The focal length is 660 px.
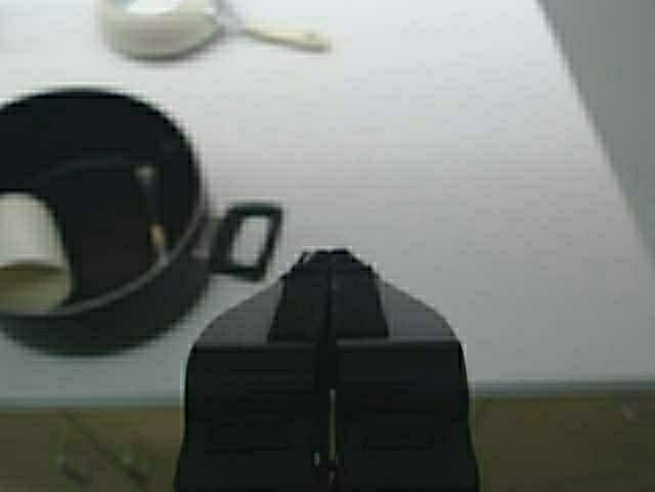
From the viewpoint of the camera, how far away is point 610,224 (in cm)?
65.4

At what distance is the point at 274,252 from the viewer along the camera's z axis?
0.614 metres

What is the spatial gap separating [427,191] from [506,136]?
0.118 meters

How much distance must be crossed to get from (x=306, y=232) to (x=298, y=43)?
253 mm

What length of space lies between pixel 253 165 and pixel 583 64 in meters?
0.413

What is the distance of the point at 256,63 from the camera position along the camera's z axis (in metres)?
0.735

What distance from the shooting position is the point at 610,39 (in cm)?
79.7

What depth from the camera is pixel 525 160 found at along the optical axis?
0.688 m

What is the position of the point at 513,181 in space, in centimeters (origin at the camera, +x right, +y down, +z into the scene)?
(16.5, -5.4, 67.2)

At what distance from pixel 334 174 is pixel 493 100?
0.208 metres

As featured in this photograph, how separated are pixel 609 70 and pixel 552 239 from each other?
0.261 meters

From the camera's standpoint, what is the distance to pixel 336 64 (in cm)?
74.1

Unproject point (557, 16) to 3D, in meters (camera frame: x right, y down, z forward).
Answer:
(0.255, -0.271, 0.808)

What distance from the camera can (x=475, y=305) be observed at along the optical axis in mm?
597

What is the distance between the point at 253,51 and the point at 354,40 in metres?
0.119

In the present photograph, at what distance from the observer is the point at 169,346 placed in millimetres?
561

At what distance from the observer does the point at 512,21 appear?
31.43 inches

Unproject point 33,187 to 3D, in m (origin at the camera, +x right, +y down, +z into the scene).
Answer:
(-0.319, -0.047, 0.649)
